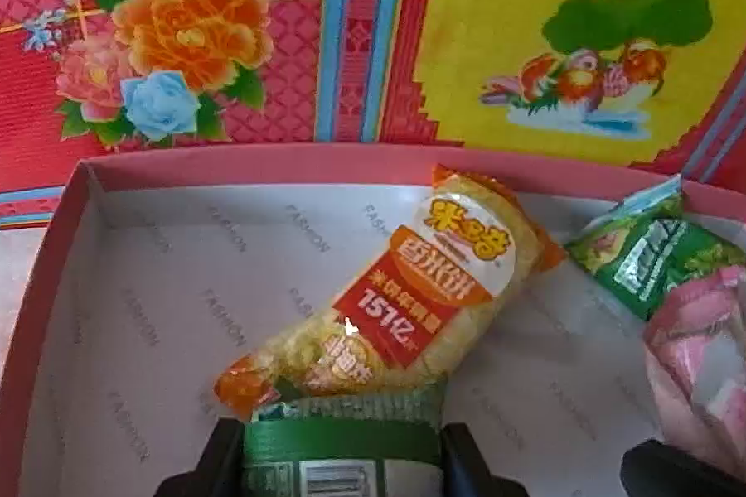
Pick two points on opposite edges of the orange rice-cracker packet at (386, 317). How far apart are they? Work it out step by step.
True size ~ 3.4 cm
Edge pixels: (353, 282), (443, 377)
Size in pixels = sqrt((443 - 353)**2 + (377 - 282)**2) = 131 px
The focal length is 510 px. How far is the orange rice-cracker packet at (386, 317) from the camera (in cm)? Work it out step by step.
Distance = focal length * true size / size in pixels = 510 * 3.4 / 131 = 13.2 cm
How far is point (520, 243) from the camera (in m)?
0.143
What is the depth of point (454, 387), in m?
0.143
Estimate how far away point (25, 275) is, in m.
0.154
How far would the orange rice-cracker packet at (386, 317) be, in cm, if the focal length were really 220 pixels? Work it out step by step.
Distance = focal length * true size / size in pixels = 220 * 3.4 / 131 = 5.7 cm
